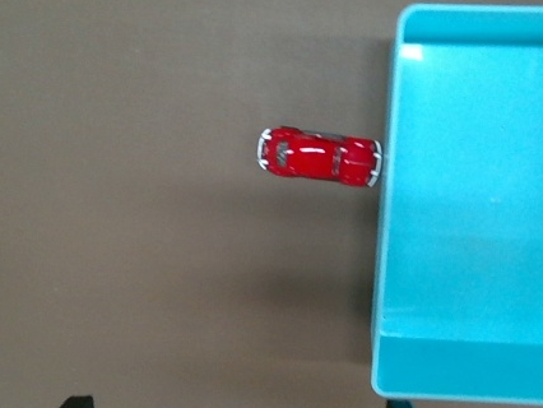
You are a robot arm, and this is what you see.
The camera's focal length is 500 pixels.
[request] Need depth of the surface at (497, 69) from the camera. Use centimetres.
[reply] Approximately 45.9 centimetres.
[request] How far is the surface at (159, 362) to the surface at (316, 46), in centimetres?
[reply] Approximately 37.3 centimetres.
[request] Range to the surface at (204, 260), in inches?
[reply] Approximately 20.4 inches.
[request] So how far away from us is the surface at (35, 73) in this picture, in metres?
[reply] Approximately 0.499 metres.
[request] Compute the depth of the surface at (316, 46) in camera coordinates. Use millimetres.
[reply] Approximately 472 millimetres.
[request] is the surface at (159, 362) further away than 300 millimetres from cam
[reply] Yes.
